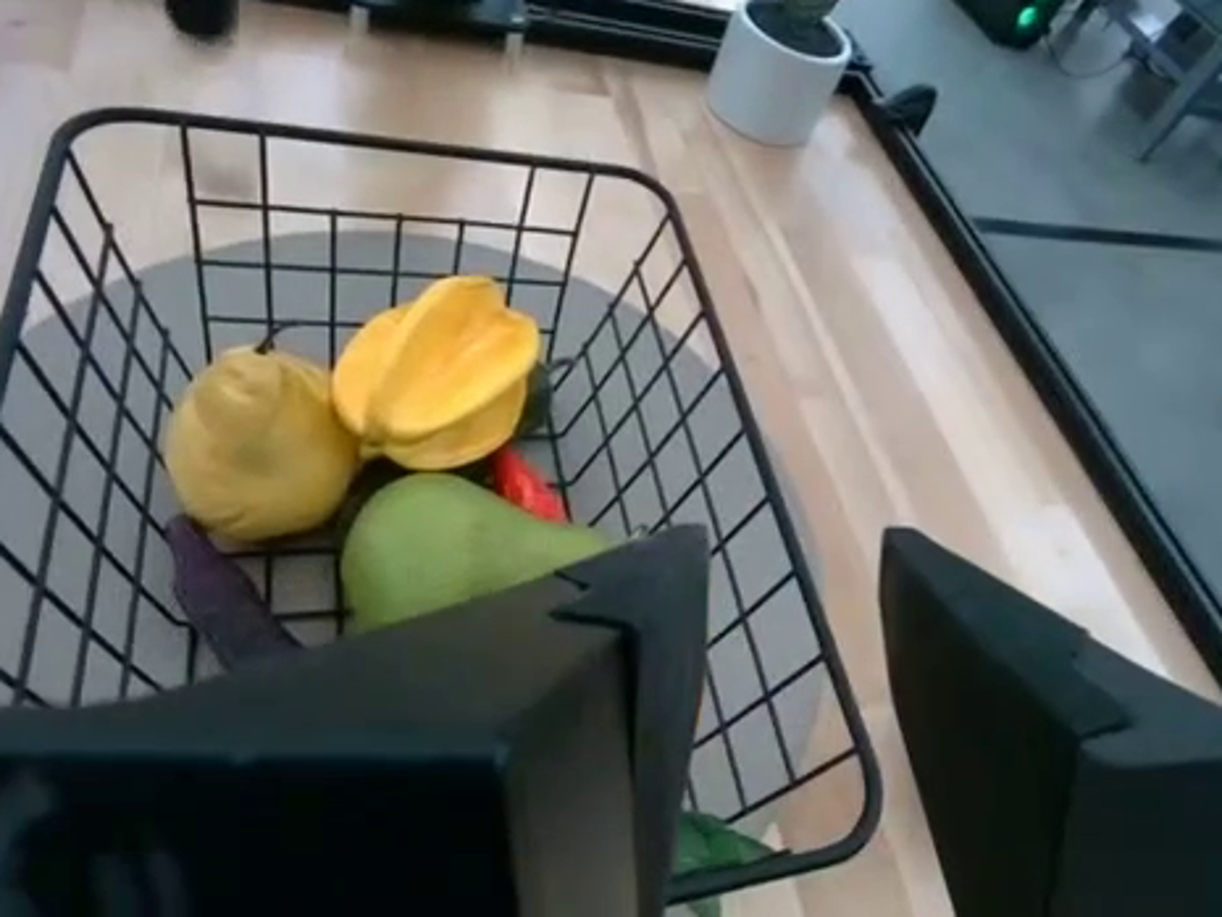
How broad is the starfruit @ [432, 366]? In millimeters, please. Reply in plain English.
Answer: The width across the starfruit @ [432, 366] works out to 86 millimeters.
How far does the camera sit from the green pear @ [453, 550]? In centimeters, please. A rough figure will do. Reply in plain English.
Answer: The estimated depth of the green pear @ [453, 550] from the camera is 28 centimeters.
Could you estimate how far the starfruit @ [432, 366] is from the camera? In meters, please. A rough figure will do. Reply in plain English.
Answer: The starfruit @ [432, 366] is at a depth of 0.33 meters.
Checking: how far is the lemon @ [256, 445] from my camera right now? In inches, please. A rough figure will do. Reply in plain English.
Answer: The range from the camera to the lemon @ [256, 445] is 12 inches.
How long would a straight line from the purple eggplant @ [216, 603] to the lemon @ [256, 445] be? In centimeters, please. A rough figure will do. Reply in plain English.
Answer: Between the purple eggplant @ [216, 603] and the lemon @ [256, 445], the distance is 6 centimeters.
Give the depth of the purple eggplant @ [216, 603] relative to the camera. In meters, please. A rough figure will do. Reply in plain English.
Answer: The camera sees the purple eggplant @ [216, 603] at a depth of 0.29 meters.
